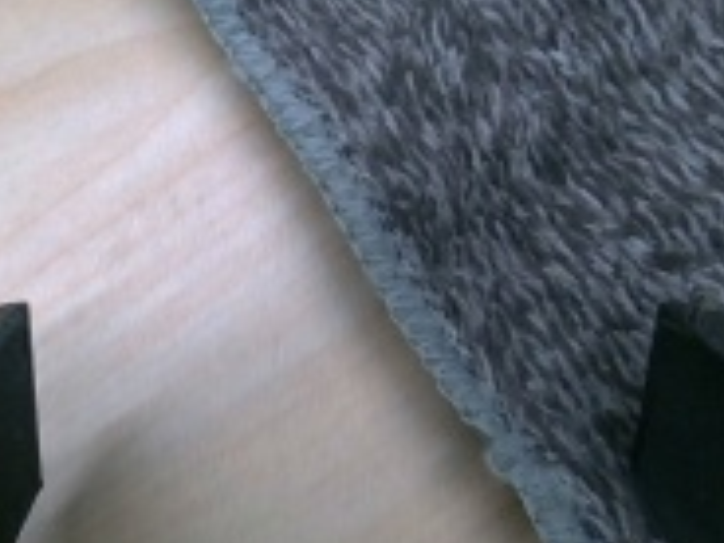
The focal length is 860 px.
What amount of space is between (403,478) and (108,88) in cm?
7.6

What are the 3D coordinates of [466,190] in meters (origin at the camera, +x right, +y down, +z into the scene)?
(0.015, -0.012, 0.132)

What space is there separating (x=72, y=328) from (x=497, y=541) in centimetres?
6.4

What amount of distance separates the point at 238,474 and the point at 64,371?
0.094ft

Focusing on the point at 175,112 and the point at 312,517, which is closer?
the point at 312,517

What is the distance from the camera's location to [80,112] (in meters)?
0.132

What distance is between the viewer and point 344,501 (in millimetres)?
110

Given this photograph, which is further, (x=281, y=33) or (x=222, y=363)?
(x=281, y=33)

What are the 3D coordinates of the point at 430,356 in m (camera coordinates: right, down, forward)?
(0.009, 0.012, 0.117)

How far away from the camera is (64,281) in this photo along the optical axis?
0.121 m

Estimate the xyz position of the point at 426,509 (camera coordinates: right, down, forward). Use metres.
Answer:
(0.008, 0.031, 0.110)

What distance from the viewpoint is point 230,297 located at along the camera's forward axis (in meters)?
0.121

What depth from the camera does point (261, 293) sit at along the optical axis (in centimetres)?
12.1

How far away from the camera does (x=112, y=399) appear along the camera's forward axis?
114 millimetres

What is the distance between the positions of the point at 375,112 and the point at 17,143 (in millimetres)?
56

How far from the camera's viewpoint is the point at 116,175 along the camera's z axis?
5.04 inches

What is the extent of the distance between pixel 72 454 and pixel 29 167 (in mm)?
46

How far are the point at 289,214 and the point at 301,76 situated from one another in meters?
0.023

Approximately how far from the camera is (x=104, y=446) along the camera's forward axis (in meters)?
0.112

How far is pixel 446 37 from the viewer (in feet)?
0.460
